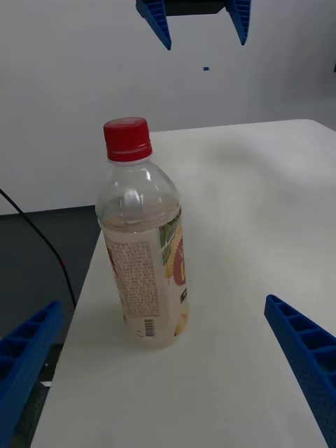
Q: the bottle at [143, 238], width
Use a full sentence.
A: The real-world width of the bottle at [143, 238] is close to 62mm.
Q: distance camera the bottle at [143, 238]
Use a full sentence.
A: The bottle at [143, 238] lies at roughly 201mm from the camera.
